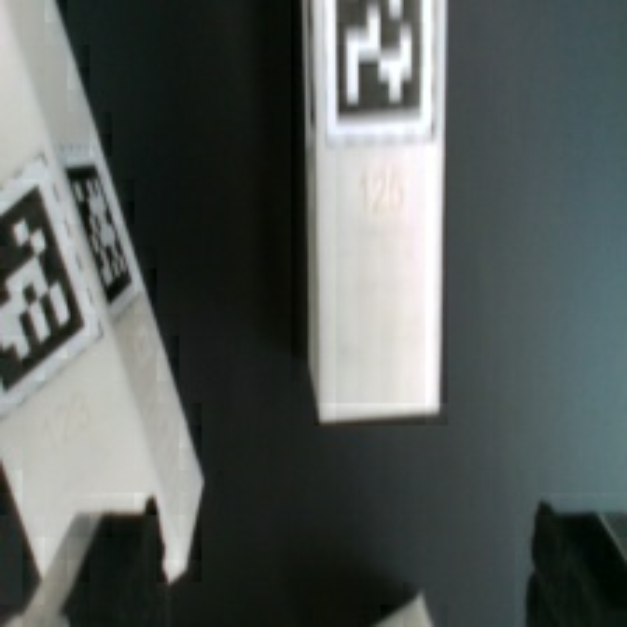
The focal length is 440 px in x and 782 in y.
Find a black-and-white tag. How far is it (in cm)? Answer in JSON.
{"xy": [379, 62], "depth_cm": 9.8}
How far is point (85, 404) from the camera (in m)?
0.10
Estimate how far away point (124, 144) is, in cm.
12.3
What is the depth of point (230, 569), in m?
0.14
